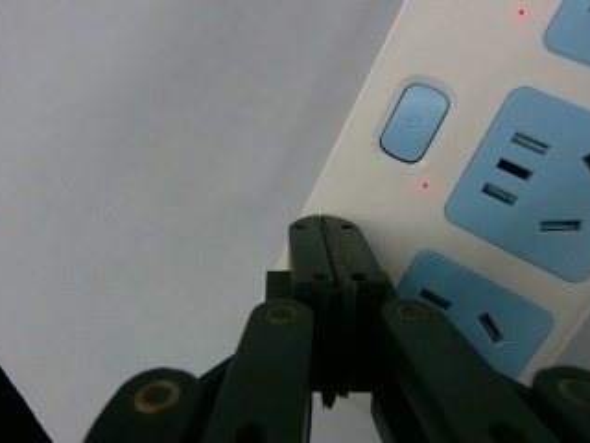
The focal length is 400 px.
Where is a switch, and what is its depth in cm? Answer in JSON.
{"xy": [421, 109], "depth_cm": 9.7}
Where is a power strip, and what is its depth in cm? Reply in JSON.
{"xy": [502, 172], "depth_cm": 9.2}
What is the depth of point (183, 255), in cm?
15.7
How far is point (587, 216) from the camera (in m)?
0.088
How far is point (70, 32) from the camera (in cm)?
16.3
